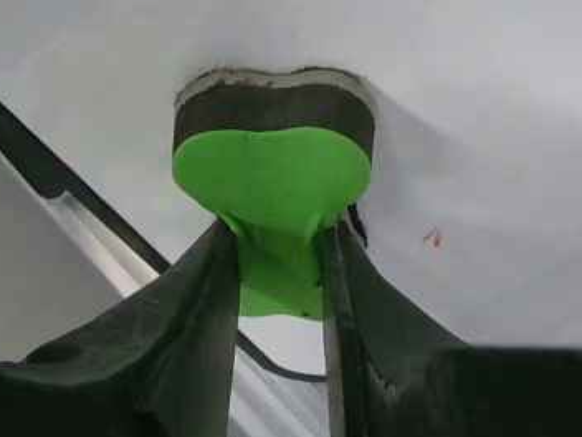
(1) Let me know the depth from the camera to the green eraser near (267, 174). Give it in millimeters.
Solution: Approx. 115 mm
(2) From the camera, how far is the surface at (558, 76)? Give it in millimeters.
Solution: Approx. 126 mm
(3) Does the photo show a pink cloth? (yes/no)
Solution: No
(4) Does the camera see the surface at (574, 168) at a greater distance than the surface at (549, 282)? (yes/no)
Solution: No
